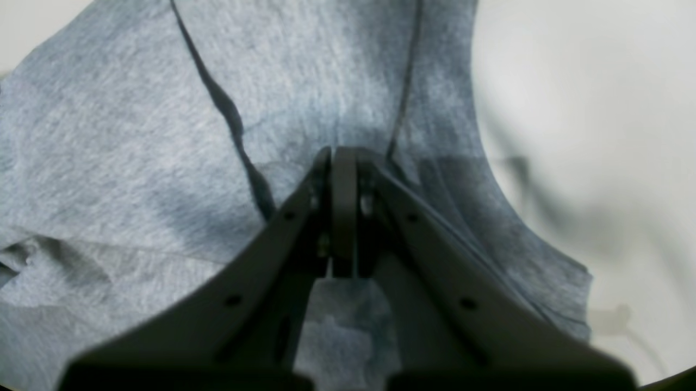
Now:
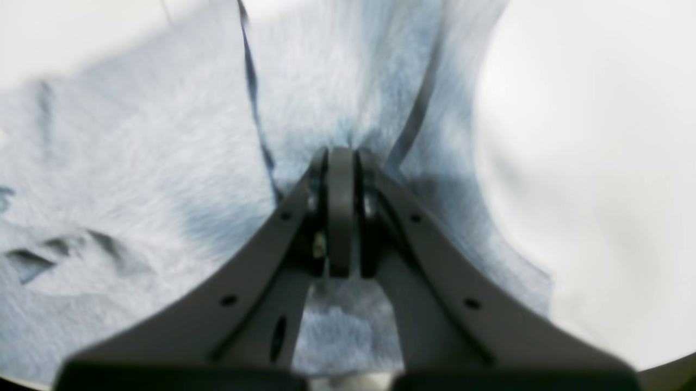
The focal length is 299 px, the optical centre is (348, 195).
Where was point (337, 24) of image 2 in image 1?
out of view
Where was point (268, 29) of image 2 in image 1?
out of view
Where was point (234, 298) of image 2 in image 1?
on the gripper
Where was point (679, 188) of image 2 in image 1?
out of view
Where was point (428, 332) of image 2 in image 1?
on the gripper
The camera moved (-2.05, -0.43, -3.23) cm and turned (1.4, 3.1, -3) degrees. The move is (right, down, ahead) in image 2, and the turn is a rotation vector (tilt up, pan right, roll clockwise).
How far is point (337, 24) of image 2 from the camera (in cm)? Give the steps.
Same point in image 1: out of view, so can't triangulate
Estimated depth ≈ 14.0 cm
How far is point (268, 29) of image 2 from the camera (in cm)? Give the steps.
Same point in image 1: out of view, so can't triangulate
Estimated depth ≈ 14.3 cm
